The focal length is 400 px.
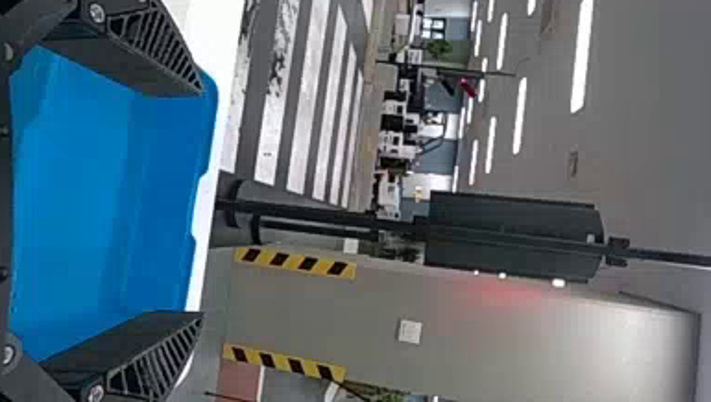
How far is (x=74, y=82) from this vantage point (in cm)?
38.8

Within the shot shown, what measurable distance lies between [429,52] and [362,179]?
3524 millimetres

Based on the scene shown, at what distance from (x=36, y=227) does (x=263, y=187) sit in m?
2.63

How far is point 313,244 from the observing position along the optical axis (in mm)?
4694

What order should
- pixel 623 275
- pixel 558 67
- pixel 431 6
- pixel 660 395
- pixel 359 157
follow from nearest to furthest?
pixel 660 395
pixel 623 275
pixel 558 67
pixel 359 157
pixel 431 6

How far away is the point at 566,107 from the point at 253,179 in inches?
158.12

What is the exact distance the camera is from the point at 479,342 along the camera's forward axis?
2.37 meters

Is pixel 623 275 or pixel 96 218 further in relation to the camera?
pixel 623 275

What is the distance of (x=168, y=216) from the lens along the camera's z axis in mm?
498

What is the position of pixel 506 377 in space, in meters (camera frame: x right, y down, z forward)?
(0.879, 1.026, 2.333)

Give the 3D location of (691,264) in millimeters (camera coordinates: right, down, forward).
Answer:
(1295, 246, 1557)

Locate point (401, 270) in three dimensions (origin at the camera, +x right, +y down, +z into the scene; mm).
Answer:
(292, 440, 2556)

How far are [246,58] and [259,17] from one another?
31.7 cm

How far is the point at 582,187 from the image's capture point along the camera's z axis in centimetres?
409.3

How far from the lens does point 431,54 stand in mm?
9124

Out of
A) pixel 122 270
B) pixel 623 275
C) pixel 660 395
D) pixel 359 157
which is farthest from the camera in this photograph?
pixel 359 157

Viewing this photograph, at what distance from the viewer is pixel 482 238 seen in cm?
168.5

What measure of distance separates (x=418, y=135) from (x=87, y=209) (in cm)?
960.5

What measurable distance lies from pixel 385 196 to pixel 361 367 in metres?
7.58

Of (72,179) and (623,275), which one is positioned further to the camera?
(623,275)

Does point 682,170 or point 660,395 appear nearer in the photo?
point 660,395

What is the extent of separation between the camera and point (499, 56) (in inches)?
328.48

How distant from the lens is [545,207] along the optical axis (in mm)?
1745
